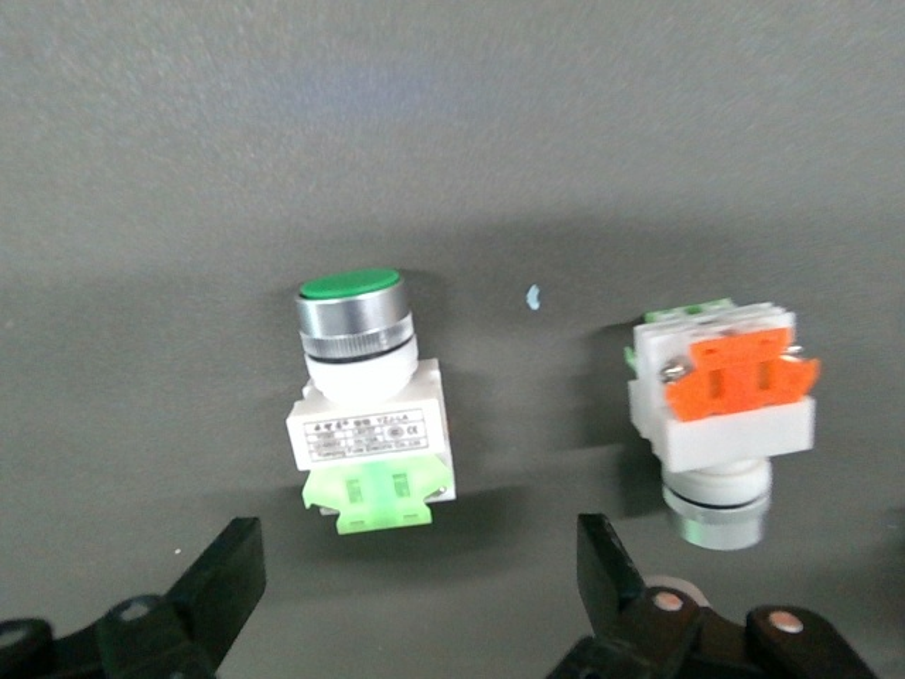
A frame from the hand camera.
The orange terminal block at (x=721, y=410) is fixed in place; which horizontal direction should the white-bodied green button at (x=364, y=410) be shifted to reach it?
right
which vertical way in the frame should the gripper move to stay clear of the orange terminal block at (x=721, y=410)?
down
